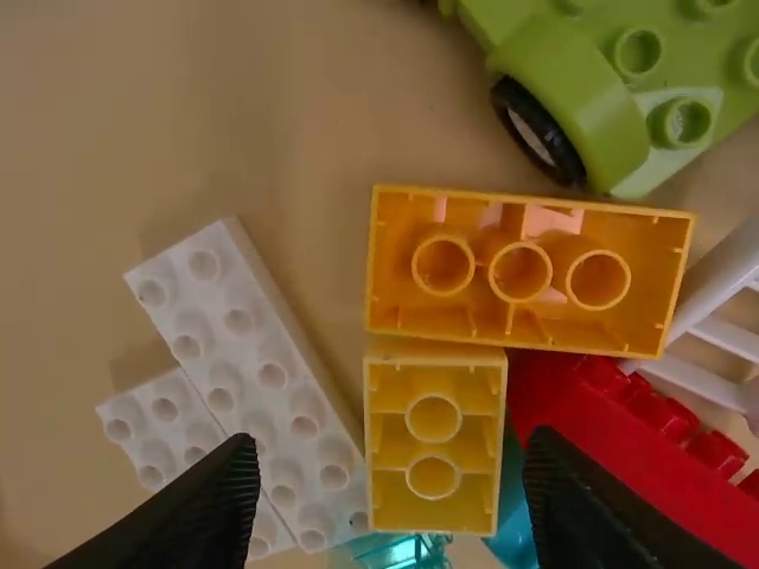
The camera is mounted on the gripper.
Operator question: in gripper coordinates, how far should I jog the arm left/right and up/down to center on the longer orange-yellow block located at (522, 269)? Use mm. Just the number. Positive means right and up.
[28, 32]

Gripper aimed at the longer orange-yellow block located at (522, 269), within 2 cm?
No

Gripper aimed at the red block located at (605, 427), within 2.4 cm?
No

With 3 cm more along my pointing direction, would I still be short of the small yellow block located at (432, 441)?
No

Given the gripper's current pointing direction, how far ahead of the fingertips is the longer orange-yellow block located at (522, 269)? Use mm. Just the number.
23

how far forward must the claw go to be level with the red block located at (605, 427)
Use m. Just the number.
0.008

